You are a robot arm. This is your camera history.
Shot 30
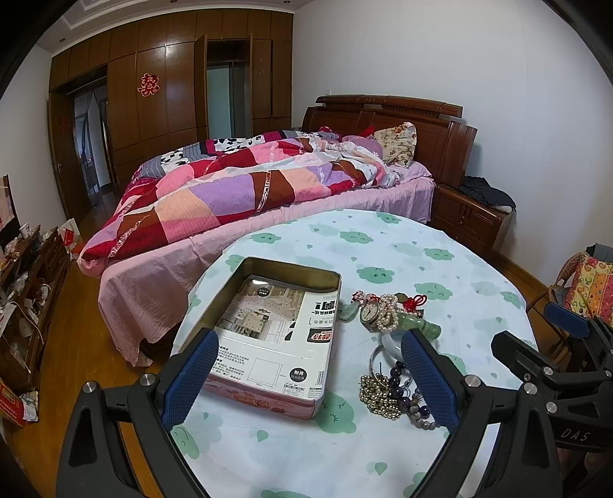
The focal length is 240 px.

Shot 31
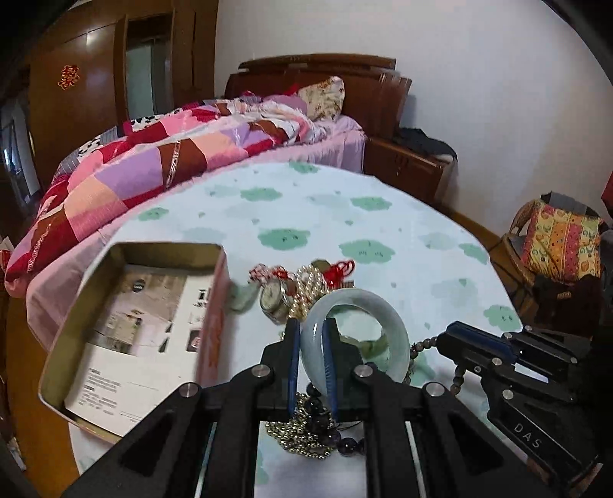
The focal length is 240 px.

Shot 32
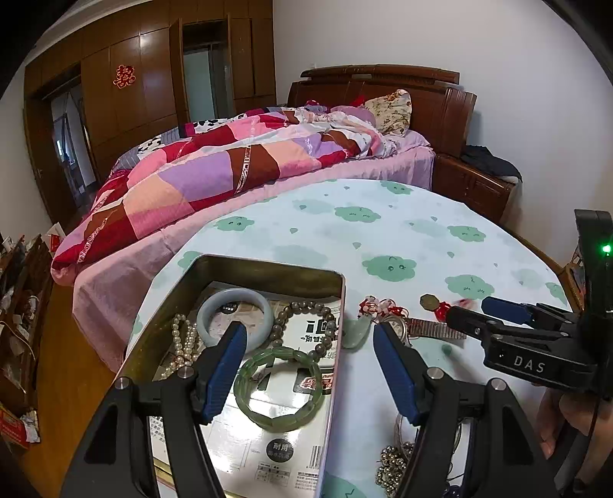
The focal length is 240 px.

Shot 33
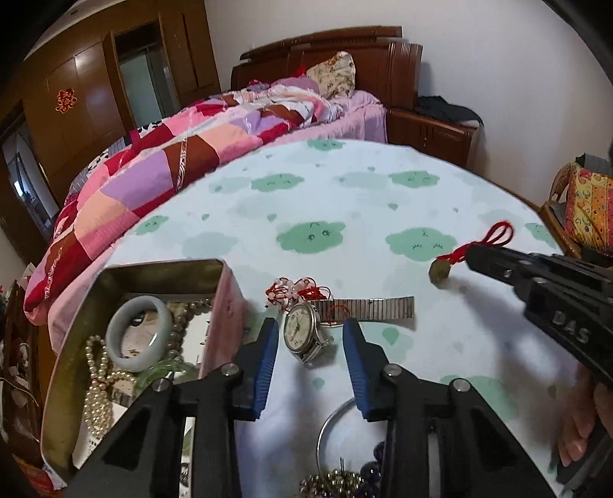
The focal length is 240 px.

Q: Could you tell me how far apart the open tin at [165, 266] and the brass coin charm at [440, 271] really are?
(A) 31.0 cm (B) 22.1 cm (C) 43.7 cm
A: B
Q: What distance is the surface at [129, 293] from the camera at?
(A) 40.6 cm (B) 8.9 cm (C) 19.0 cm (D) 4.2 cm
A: C
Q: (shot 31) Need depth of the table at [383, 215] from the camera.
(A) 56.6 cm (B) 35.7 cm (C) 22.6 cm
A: B
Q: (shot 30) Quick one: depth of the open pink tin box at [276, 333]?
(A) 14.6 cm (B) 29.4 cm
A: B
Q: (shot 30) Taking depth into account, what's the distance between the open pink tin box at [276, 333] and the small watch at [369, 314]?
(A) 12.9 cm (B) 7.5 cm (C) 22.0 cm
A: A
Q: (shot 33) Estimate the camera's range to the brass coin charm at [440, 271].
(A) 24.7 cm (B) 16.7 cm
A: B
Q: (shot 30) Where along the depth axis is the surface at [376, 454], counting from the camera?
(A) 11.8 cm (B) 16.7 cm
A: B
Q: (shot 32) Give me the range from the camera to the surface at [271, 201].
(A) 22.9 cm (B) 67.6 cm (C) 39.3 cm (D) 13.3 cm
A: C
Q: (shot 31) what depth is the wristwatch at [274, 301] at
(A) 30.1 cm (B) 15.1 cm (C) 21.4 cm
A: C
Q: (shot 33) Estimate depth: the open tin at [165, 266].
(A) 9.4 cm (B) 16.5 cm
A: B
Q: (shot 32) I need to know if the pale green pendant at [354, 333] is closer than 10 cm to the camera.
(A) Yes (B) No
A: B
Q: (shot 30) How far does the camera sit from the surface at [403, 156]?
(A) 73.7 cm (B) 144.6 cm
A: B
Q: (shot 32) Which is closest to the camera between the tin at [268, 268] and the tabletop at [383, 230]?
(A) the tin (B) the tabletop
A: A
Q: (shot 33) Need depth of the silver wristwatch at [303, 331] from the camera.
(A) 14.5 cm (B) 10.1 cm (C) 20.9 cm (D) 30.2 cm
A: A
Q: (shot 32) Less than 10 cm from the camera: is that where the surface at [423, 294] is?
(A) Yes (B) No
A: B
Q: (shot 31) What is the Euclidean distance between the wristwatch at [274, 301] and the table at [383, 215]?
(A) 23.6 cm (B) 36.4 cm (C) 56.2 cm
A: A
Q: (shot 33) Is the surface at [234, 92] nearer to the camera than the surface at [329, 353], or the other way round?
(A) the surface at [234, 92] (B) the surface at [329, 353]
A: B
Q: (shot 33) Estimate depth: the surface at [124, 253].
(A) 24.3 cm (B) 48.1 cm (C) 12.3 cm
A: A
